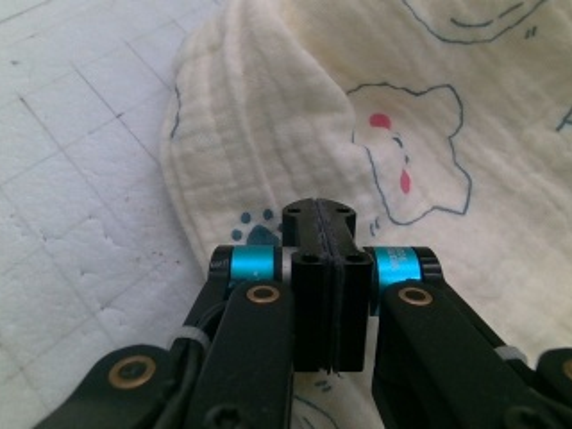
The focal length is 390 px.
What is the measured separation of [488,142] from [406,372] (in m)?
0.110

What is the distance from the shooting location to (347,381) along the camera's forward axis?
86 mm

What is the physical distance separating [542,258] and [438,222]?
1.46 inches

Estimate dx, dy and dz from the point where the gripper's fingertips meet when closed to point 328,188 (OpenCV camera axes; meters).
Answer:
(0.004, -0.015, -0.008)

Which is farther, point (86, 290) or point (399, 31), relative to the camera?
point (399, 31)

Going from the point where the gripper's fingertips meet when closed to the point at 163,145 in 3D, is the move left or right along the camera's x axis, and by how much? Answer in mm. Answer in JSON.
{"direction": "left", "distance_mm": 42}

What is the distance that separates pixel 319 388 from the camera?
0.277ft

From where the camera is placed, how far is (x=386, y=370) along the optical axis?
74mm

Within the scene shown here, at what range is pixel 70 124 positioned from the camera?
119mm

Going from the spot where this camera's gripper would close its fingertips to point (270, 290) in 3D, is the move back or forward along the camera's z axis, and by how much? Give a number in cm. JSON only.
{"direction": "back", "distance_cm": 4.0}

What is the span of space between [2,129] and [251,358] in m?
0.110

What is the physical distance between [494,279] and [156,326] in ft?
0.314

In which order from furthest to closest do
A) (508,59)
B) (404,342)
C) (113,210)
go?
(508,59) → (113,210) → (404,342)

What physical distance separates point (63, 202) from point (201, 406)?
3.36 inches

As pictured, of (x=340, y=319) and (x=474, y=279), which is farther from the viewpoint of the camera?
(x=474, y=279)

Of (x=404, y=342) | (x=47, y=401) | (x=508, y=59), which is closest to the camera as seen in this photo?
(x=404, y=342)

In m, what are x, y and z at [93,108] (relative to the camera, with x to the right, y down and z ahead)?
(-0.062, -0.034, 0.123)

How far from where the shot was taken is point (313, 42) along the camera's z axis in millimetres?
123

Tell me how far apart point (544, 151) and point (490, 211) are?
0.129ft

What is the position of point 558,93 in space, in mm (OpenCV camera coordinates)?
(109, -48, 156)

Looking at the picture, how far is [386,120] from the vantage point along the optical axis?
13.5cm

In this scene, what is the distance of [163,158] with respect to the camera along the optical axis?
10.7 cm

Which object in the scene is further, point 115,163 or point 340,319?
point 115,163

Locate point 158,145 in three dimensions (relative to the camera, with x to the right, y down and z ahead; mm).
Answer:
(-38, -21, 115)

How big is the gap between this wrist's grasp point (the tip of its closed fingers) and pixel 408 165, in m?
0.043

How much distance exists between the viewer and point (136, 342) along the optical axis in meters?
0.099

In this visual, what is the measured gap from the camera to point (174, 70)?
0.131 meters
